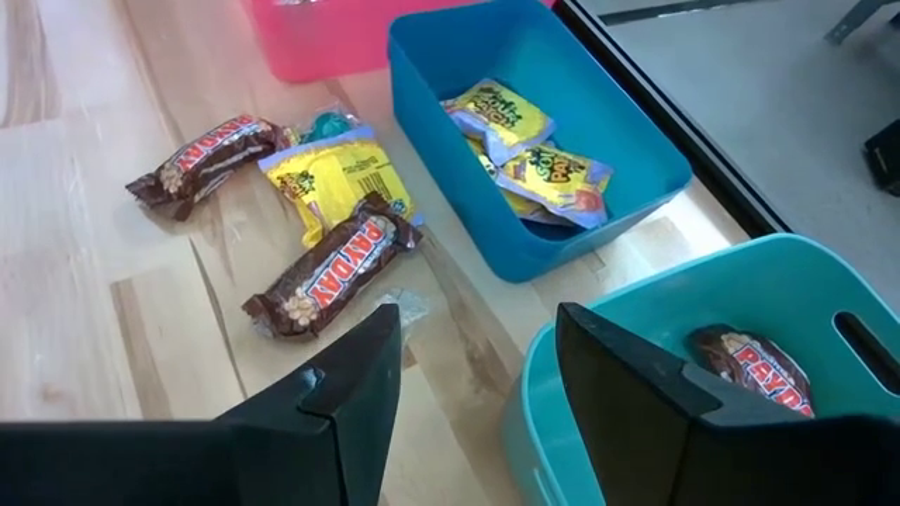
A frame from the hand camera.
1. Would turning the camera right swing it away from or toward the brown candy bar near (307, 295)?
away from
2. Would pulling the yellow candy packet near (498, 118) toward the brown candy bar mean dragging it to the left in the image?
yes
